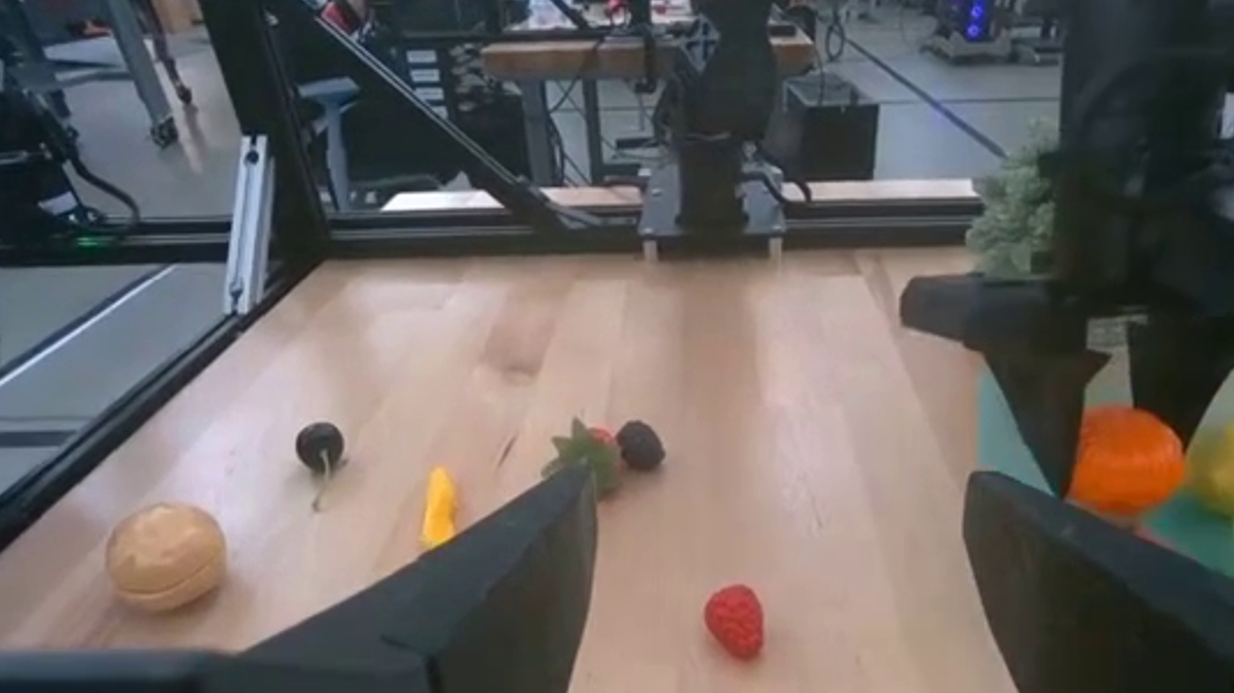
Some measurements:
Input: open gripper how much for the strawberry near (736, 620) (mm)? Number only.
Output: 24
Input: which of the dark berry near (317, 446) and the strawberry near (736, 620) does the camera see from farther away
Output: dark berry
